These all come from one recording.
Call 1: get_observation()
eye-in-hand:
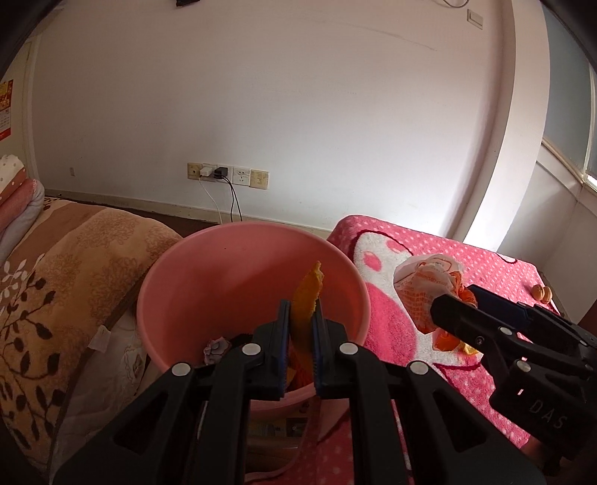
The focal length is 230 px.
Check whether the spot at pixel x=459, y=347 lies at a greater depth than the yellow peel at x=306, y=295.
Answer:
Yes.
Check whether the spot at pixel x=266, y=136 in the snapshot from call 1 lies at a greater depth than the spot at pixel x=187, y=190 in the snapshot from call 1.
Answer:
No.
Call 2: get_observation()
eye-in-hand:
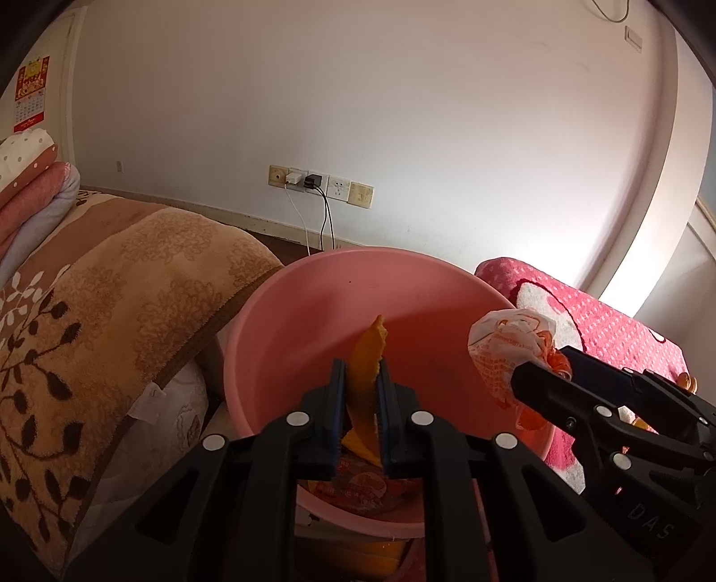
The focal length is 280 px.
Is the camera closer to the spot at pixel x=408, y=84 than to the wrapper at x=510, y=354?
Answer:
No.
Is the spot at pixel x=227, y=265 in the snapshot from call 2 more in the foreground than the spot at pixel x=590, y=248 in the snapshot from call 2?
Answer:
Yes.
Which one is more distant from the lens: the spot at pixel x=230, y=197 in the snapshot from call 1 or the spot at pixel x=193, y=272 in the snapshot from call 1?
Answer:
The spot at pixel x=230, y=197 in the snapshot from call 1.
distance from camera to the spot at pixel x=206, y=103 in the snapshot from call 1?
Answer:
0.820 m.
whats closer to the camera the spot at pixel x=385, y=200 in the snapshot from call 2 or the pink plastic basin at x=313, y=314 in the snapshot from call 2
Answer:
The pink plastic basin at x=313, y=314 in the snapshot from call 2.
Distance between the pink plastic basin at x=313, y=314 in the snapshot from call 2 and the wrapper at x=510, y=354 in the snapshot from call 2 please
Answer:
0.170 m.
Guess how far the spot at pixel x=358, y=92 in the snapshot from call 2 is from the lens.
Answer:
0.730 m.
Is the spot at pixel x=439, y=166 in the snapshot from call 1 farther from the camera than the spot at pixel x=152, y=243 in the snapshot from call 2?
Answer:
Yes.
